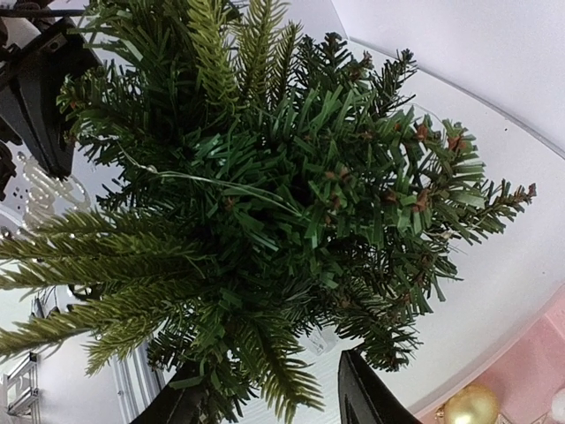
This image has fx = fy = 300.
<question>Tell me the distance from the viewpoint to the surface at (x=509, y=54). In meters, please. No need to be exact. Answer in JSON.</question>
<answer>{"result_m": 0.30}</answer>
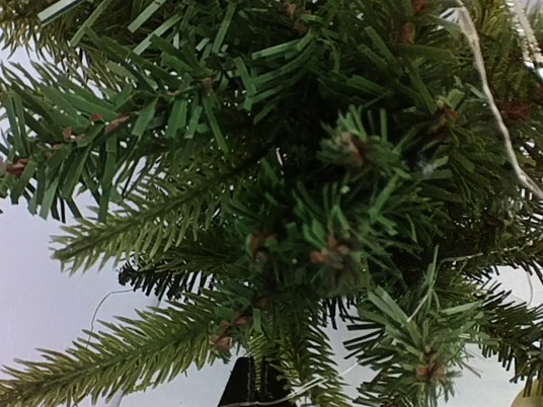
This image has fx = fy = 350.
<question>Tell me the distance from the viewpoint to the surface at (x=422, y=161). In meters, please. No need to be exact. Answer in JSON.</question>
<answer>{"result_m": 0.07}</answer>
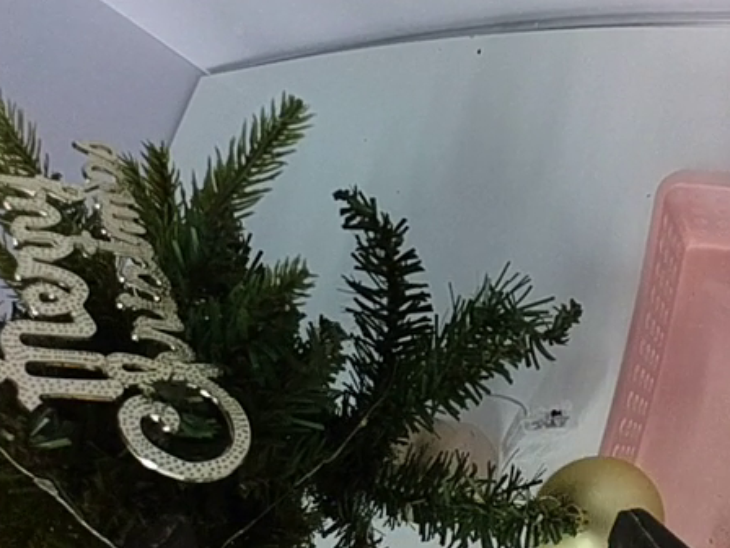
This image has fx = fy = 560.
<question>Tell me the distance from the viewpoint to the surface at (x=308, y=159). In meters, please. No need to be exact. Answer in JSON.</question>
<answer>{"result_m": 0.59}</answer>
